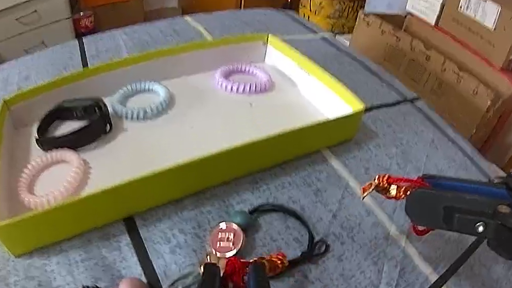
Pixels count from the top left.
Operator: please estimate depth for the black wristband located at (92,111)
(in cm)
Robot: 24.0 cm.
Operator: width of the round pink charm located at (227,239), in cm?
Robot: 2.0 cm.
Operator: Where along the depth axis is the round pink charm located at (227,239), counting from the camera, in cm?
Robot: 17.8 cm.
